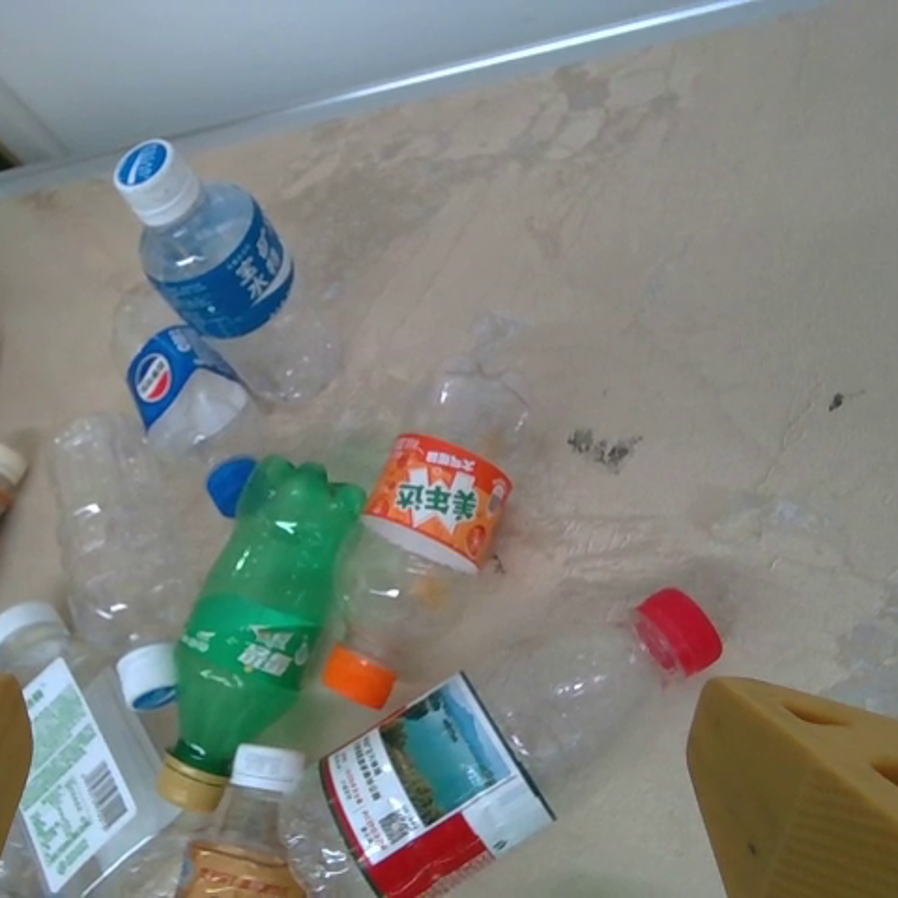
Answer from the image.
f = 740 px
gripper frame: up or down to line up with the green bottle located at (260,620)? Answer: Down
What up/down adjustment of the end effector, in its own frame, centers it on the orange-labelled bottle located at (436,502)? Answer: Down 8.8 cm
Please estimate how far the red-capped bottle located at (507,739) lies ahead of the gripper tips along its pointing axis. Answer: Approx. 11.3 cm
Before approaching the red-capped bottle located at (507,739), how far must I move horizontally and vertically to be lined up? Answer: Right 5.1 cm, down 13.3 cm
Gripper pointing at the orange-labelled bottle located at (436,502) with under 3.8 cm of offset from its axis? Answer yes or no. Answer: No
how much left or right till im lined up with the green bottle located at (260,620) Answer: Left 4.3 cm
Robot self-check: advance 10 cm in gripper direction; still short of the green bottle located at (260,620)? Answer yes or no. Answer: Yes
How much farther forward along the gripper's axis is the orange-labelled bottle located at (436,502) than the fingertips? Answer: Approx. 19.6 cm
